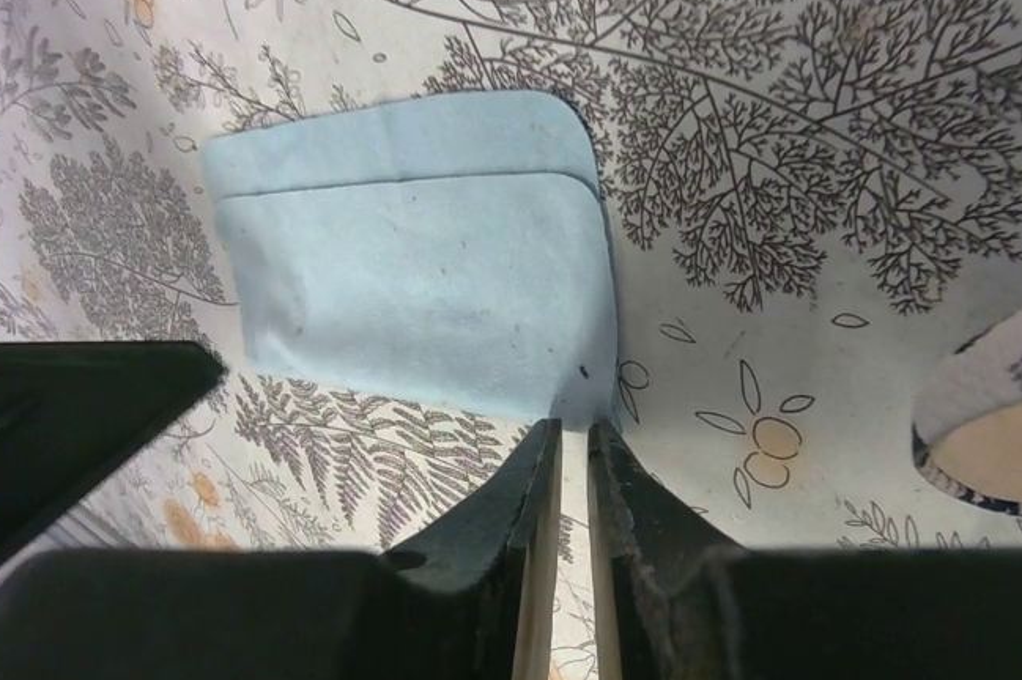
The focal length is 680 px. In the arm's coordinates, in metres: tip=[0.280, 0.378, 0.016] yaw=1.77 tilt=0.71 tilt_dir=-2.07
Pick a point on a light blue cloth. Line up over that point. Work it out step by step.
Light blue cloth: pixel (424, 287)
Spot straight below the gripper: (588, 420)
Gap right in the image: about -0.047 m
Gap up in the image: about 0.023 m
Image right, in the arm's axes = (cos(yaw), sin(yaw)) = (cos(1.77), sin(1.77)) = (-0.198, 0.980)
Image up, in the arm's axes = (-sin(yaw), cos(yaw)) = (-0.980, -0.198)
Move = gap right * image right + gap up * image up = -0.047 * (-0.198, 0.980) + 0.023 * (-0.980, -0.198) = (-0.013, -0.051) m
Target = tip + move = (0.280, 0.378) + (-0.013, -0.051) = (0.267, 0.327) m
Length of the move = sqrt((-0.013)^2 + (-0.051)^2) = 0.053 m
Lined up to begin with (within 0.02 m)? 0.053 >= 0.02, so no
